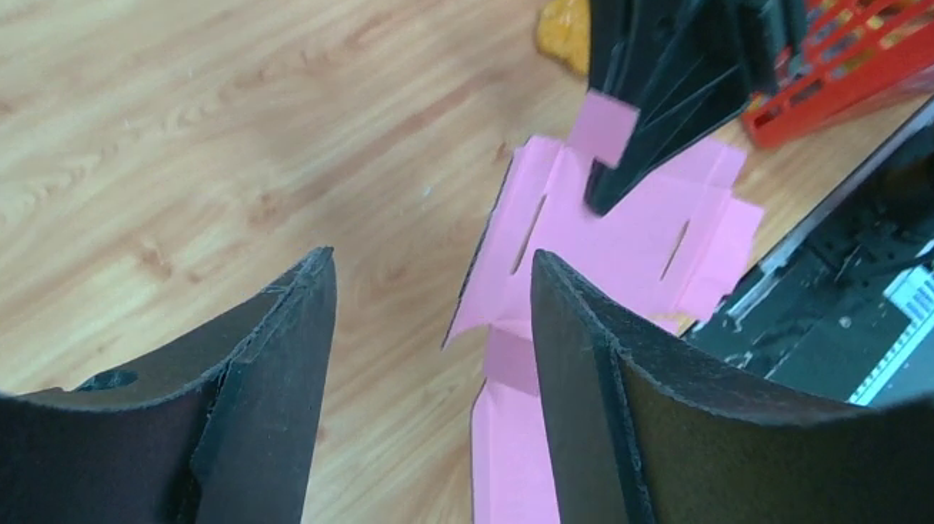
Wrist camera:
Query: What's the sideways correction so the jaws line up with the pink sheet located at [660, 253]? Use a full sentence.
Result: The arm's lateral step to align the jaws with the pink sheet is 10.8 cm right.
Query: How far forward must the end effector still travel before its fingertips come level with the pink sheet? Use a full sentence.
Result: For the fingertips to be even with the pink sheet, the arm must advance 8.1 cm.
